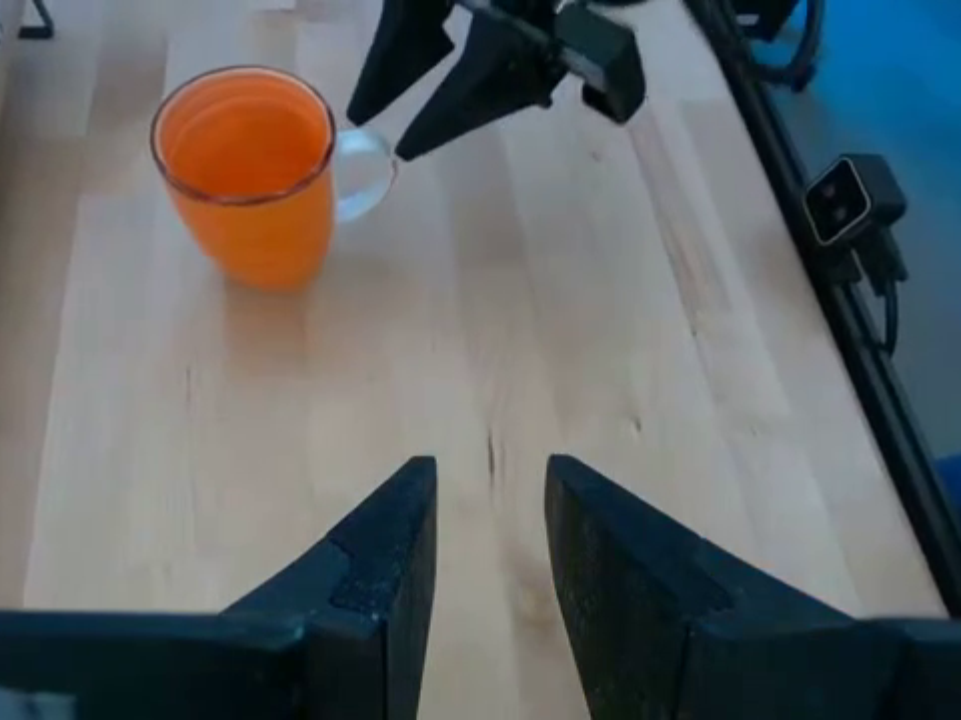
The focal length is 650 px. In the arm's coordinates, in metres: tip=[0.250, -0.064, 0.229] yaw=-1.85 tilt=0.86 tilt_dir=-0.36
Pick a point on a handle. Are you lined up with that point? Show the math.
Handle: at (363, 141)
Where the gripper would land, going straight down: (410, 638)
Offset right in the image ≈ -0.034 m
Offset up in the image ≈ 0.262 m
Image right, in the arm's axes = (cos(yaw), sin(yaw)) = (cos(-1.85), sin(-1.85)) = (-0.276, -0.961)
Image up, in the arm's axes = (-sin(yaw), cos(yaw)) = (0.961, -0.276)
Move = offset right · image right + offset up · image up = -0.034 · (-0.276, -0.961) + 0.262 · (0.961, -0.276) = (0.261, -0.040) m
Target = tip + move = (0.250, -0.064) + (0.261, -0.040) = (0.511, -0.104) m
Distance to move = √(0.261² + (-0.040)²) = 0.264 m
Lined up (within 0.02 m)? 0.264 ≥ 0.02, so no
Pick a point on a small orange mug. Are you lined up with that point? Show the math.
Small orange mug: at (247, 139)
Where the gripper would land, going straight down: (410, 638)
Offset right in the image ≈ -0.096 m
Offset up in the image ≈ 0.240 m
Image right, in the arm's axes = (cos(yaw), sin(yaw)) = (cos(-1.85), sin(-1.85)) = (-0.276, -0.961)
Image up, in the arm's axes = (-sin(yaw), cos(yaw)) = (0.961, -0.276)
Move = offset right · image right + offset up · image up = -0.096 · (-0.276, -0.961) + 0.240 · (0.961, -0.276) = (0.257, 0.026) m
Target = tip + move = (0.250, -0.064) + (0.257, 0.026) = (0.507, -0.038) m
Distance to move = √(0.257² + 0.026²) = 0.258 m
Lined up (within 0.02 m)? 0.258 ≥ 0.02, so no
